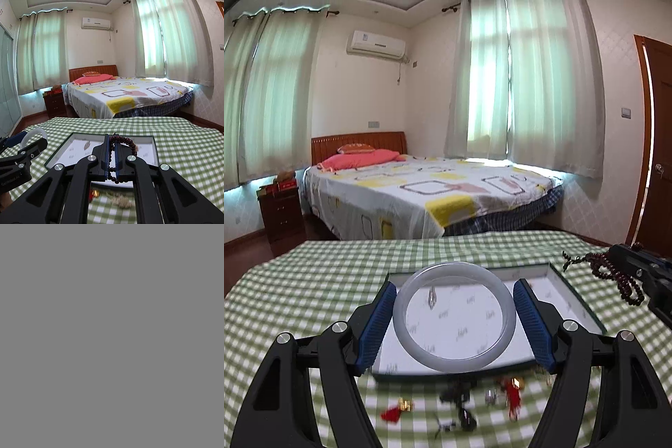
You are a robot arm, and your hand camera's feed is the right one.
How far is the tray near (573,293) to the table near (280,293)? Around 58.6 cm, point to point.
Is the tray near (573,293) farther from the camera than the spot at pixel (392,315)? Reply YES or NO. YES
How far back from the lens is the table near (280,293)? Its depth is about 33.0 cm.
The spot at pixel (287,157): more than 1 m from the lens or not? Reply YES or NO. YES
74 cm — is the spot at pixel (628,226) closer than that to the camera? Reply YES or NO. NO
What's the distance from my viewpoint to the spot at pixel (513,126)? It's about 173.9 cm away.
